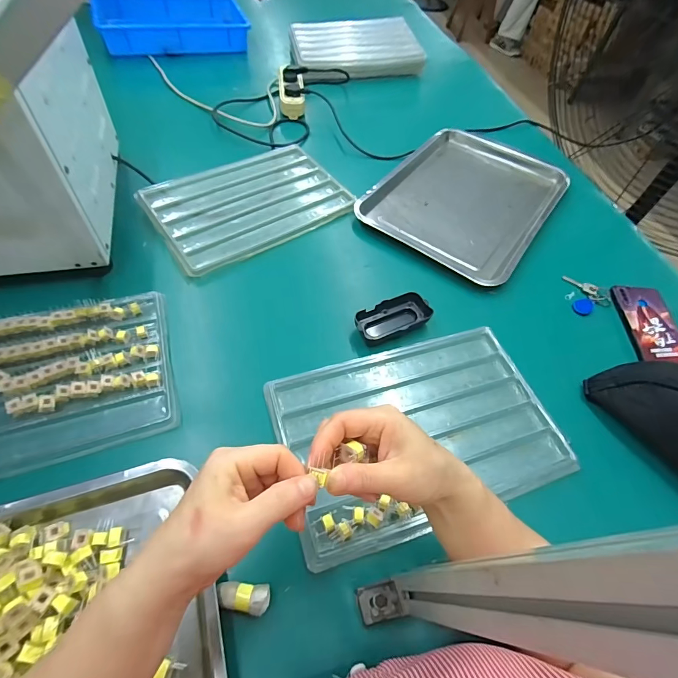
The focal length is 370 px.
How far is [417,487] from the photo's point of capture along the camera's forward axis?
0.816ft

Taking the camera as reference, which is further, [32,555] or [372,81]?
[372,81]

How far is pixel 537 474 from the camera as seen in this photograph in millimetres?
421

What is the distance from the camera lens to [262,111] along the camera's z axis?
0.813m

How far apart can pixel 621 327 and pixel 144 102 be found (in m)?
1.023

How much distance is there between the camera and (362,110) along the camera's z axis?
0.916 m

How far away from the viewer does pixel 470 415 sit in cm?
45.6

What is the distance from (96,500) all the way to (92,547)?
5.5 centimetres

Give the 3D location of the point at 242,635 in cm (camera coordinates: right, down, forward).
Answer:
(-8.4, 25.8, 31.9)

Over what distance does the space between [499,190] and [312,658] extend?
786mm

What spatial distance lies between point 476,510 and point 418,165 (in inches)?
26.60

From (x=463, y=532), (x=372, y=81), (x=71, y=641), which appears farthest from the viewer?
(x=372, y=81)

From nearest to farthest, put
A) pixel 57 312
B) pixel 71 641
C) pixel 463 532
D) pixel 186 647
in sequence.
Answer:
pixel 71 641
pixel 463 532
pixel 186 647
pixel 57 312

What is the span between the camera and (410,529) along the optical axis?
369 mm

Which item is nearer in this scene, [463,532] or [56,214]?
[463,532]

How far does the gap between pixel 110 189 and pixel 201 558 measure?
0.583 meters

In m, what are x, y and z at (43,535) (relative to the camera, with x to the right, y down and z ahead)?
(-0.275, 0.182, 0.340)

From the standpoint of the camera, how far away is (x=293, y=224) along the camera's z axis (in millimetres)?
629

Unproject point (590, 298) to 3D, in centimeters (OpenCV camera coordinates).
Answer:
(39.1, -6.2, 56.9)

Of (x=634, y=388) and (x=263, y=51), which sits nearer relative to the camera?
(x=634, y=388)

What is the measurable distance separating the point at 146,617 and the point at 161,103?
0.952 metres

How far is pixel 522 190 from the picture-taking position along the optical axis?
0.725 m

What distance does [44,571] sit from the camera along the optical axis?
1.039 ft
